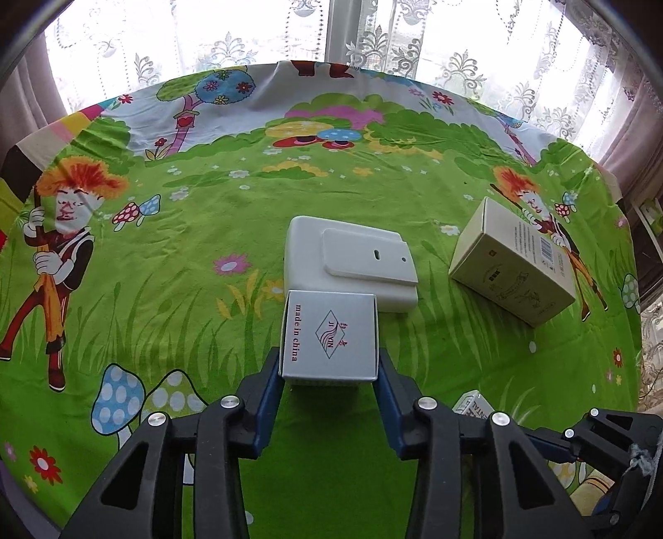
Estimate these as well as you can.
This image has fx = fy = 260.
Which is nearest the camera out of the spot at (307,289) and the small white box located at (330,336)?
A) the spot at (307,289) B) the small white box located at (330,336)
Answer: B)
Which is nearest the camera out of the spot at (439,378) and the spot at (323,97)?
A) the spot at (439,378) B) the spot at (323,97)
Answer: A)
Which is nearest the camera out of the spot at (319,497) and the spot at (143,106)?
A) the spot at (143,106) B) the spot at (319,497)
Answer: B)
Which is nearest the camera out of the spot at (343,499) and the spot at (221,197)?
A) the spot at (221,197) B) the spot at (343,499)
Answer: B)
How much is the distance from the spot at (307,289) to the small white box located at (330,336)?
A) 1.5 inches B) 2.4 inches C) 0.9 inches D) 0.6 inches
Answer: A)
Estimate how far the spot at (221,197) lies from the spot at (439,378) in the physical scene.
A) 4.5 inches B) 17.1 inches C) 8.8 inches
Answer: C)
